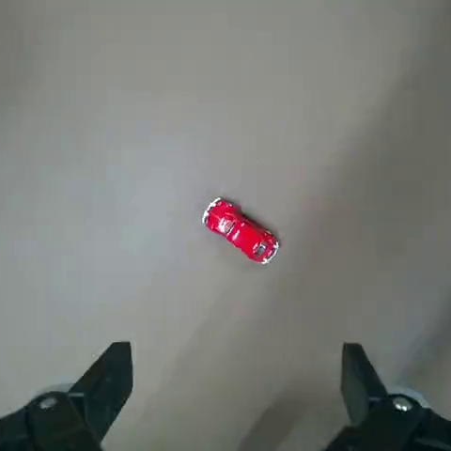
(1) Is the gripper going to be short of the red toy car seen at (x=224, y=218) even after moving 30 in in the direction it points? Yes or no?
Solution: No.
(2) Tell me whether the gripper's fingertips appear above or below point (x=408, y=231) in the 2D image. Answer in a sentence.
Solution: The gripper's fingertips appear below point (x=408, y=231) in the 2D image.
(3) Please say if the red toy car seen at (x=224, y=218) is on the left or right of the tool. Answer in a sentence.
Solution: Measured against the claw, the red toy car seen at (x=224, y=218) lies left.
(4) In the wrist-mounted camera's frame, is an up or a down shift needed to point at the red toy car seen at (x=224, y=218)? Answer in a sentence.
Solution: In the camera picture, the jaws need to travel toward the red toy car seen at (x=224, y=218) by going up.
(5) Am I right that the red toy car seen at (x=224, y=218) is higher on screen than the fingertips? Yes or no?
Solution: Yes.
